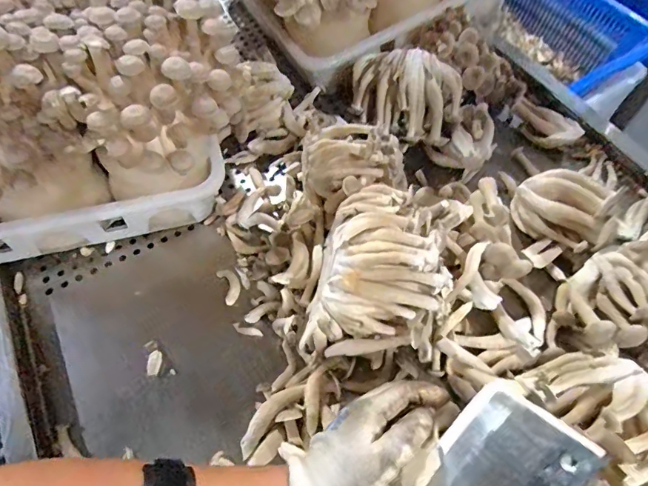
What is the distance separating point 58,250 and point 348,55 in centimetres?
51.1

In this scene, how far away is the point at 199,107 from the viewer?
41.5cm

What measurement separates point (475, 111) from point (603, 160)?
209mm

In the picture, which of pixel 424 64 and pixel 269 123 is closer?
pixel 424 64

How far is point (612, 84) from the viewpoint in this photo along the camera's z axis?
111.8 centimetres

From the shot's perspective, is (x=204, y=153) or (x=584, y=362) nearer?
(x=584, y=362)

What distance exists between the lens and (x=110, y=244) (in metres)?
0.62

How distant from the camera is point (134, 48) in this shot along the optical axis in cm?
38.9

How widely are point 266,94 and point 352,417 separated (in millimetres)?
505

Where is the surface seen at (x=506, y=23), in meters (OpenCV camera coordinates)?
(0.565, -0.678, 1.351)

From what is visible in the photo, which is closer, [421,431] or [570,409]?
[421,431]

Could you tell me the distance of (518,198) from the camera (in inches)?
23.21

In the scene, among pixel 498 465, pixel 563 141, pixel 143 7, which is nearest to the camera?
pixel 498 465

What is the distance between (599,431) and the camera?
0.41 meters

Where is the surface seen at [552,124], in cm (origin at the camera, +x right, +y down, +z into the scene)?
(35.8, -18.5, 68.7)

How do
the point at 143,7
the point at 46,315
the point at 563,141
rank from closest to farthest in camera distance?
1. the point at 143,7
2. the point at 46,315
3. the point at 563,141

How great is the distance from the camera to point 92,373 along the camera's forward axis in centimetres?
53.3

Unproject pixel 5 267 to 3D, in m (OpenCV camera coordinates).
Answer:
(-0.425, 0.033, 0.585)

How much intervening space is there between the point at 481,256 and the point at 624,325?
16.5 centimetres

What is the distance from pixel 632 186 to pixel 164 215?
26.77 inches

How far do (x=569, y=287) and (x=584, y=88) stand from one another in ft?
2.68

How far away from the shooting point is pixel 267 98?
0.69m

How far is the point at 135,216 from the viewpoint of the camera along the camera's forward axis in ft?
1.88
